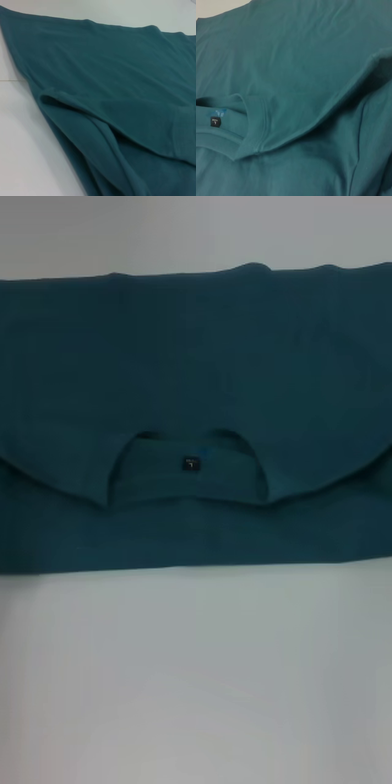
- camera depth of the blue shirt at pixel (x=301, y=61): 364 millimetres
- depth of the small dark label at pixel (x=215, y=122): 361 millimetres
- pixel (x=308, y=121) or pixel (x=247, y=79) in front: pixel (x=308, y=121)
- the blue shirt at pixel (x=301, y=61)–pixel (x=308, y=121) distance: 112 millimetres
- Euclidean distance the small dark label at pixel (x=215, y=122) to pixel (x=247, y=79): 84 millimetres
- sensor-to-pixel (x=367, y=55) distance: 312 millimetres
- pixel (x=367, y=55) to pixel (x=279, y=8) straight line: 257 millimetres
- pixel (x=279, y=8) vs pixel (x=353, y=164) nearer: pixel (x=353, y=164)
